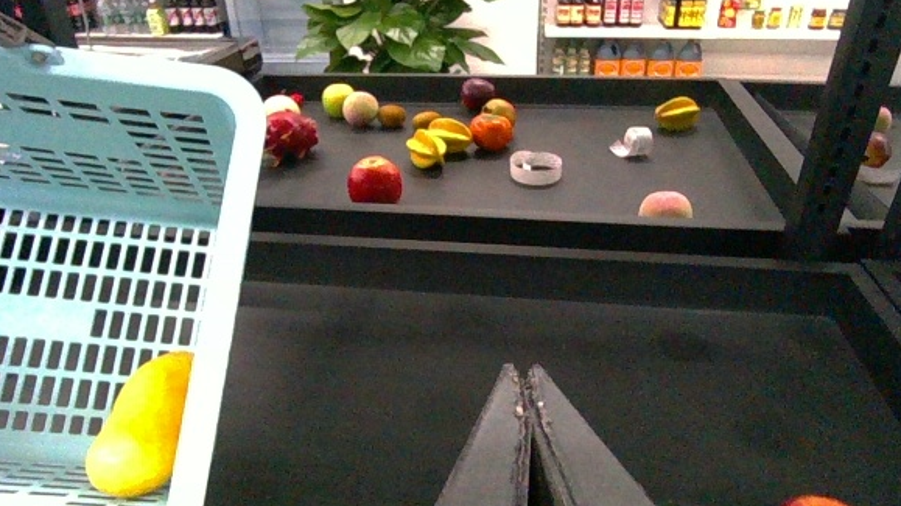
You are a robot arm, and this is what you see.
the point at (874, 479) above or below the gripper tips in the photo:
below
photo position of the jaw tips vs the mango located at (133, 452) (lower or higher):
higher
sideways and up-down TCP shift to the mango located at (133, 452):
209 millimetres to the left, 234 millimetres down
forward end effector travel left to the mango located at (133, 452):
187 millimetres
